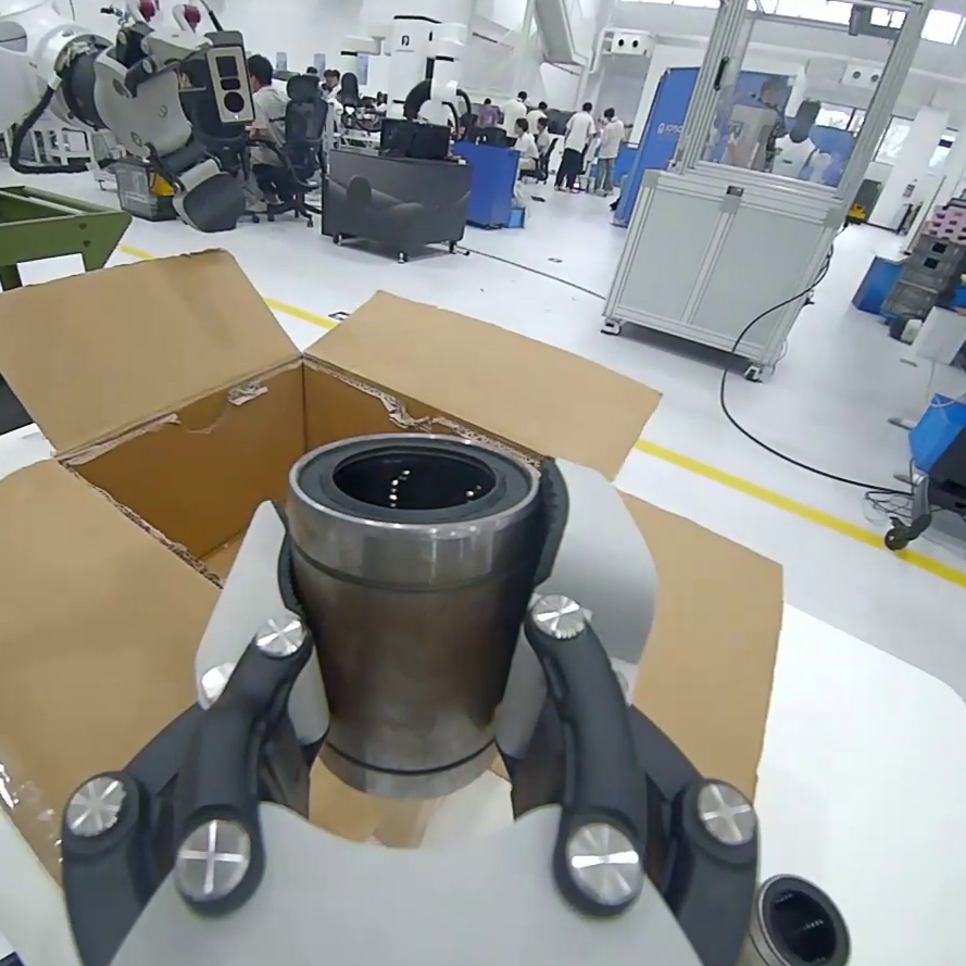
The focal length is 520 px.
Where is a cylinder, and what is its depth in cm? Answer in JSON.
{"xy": [413, 536], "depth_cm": 8.3}
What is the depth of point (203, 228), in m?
0.439
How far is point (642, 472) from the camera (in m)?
1.902
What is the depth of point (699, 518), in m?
1.697
